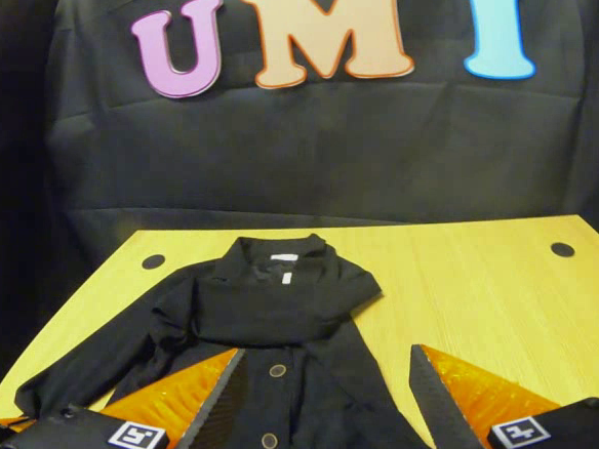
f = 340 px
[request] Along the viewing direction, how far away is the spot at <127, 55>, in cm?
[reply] About 75.2 cm from the camera.
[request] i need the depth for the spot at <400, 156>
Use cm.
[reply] Its depth is about 73.2 cm.
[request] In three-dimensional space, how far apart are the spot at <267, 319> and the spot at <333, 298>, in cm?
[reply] Roughly 10.5 cm in a straight line.
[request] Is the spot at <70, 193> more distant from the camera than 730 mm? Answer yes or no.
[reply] yes
